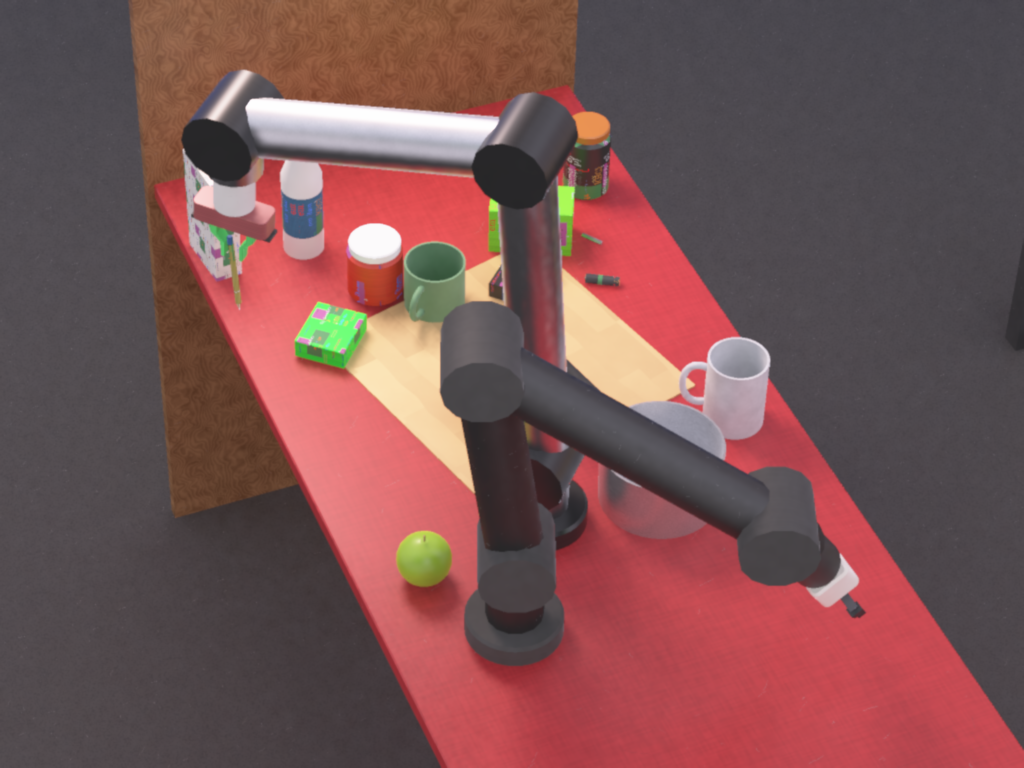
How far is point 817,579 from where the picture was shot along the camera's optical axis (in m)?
3.629

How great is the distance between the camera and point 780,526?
3.478 metres

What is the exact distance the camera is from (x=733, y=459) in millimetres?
4040

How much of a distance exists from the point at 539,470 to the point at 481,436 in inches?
12.19

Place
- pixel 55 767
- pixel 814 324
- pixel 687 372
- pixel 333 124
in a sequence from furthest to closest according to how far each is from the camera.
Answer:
pixel 814 324
pixel 55 767
pixel 687 372
pixel 333 124

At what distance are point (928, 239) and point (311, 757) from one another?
166.1 centimetres

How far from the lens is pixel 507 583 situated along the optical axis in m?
3.666

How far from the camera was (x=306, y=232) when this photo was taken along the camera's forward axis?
4.284 metres

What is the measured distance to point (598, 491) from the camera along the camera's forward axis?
13.031ft

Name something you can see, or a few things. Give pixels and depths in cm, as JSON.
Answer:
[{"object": "mug", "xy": [433, 281], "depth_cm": 417.0}, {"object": "pen", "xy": [234, 270], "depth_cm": 385.0}]

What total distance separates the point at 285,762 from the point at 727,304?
1307mm

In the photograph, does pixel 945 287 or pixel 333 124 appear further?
pixel 945 287

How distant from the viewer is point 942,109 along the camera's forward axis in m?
5.774

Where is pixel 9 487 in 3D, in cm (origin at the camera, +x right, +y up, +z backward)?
(-85.1, -17.5, -497.7)

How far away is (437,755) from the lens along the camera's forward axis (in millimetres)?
3677

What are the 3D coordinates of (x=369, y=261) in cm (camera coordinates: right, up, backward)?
(-20.3, 17.5, -418.7)

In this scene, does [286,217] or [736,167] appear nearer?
[286,217]

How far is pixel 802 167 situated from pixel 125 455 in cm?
146.1
